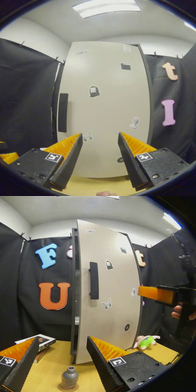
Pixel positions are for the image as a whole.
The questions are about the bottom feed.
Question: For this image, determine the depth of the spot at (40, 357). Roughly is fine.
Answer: Around 41 cm.

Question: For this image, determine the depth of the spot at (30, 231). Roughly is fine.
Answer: Around 118 cm.

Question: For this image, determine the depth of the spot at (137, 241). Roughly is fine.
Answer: Around 133 cm.

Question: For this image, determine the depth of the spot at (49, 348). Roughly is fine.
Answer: Around 58 cm.

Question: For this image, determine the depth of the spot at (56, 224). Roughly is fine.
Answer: Around 129 cm.

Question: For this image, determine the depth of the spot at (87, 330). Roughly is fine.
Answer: Around 30 cm.

